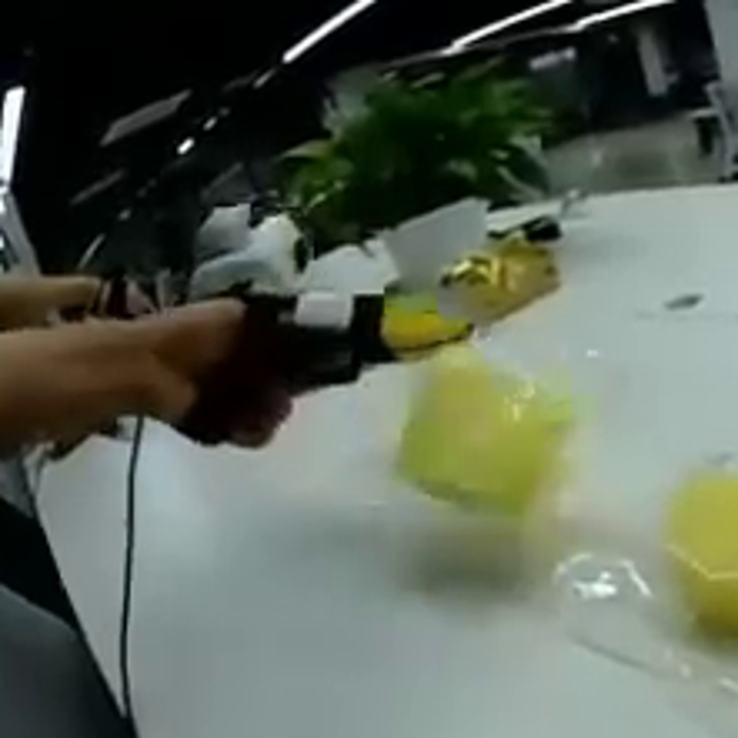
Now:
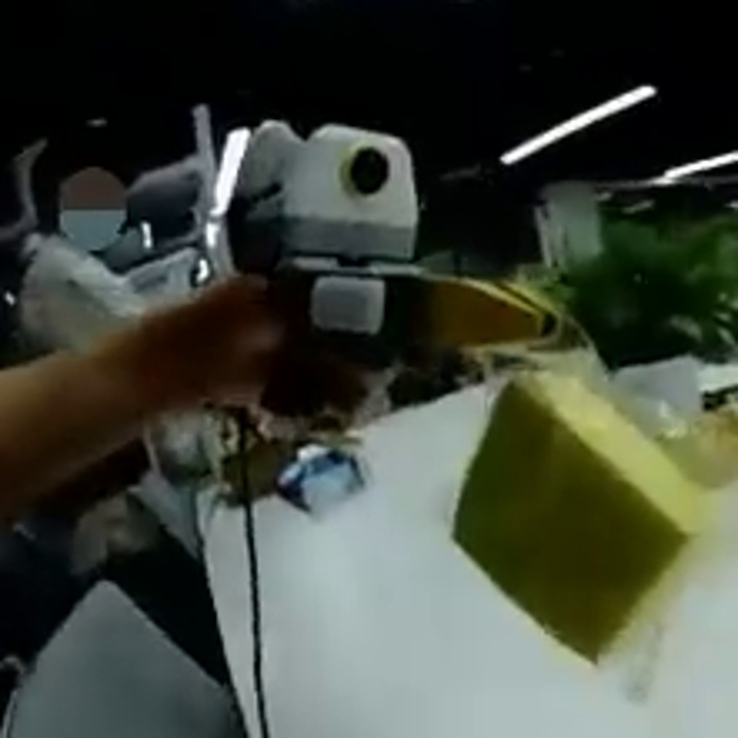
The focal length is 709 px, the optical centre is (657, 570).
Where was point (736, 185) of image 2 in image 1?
[525, 43]
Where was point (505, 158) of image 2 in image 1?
[286, 56]
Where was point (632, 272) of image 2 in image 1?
[401, 124]
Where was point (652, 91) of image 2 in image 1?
out of view
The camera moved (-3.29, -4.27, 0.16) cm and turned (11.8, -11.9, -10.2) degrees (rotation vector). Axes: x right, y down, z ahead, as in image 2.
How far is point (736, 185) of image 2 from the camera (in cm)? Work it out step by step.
In image 1: (525, 43)
Lens distortion: too large to triangulate
Estimated depth: about 486.2 cm
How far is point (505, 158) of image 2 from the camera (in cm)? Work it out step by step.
In image 1: (286, 56)
Lens distortion: too large to triangulate
Estimated depth: about 467.8 cm
